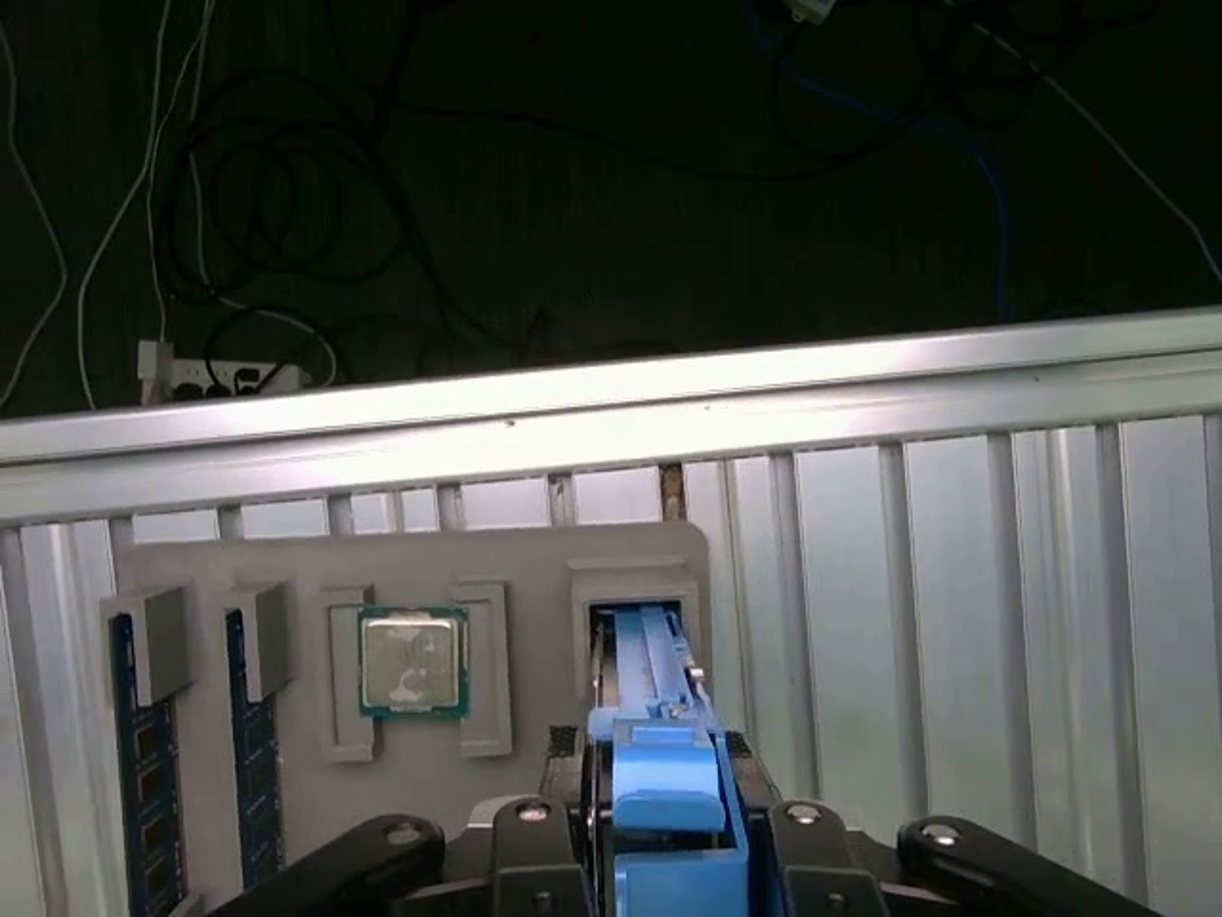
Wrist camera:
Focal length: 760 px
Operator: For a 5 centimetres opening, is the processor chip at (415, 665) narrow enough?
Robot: Yep
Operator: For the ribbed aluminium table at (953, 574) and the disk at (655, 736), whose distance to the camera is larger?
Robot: The ribbed aluminium table is the farther one.
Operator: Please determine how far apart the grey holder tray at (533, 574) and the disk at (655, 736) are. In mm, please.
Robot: It comes to 142 millimetres.
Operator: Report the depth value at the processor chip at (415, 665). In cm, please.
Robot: I'd say 25.2 centimetres.
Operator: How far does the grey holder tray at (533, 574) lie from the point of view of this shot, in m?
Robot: It's roughly 0.264 metres from the lens.
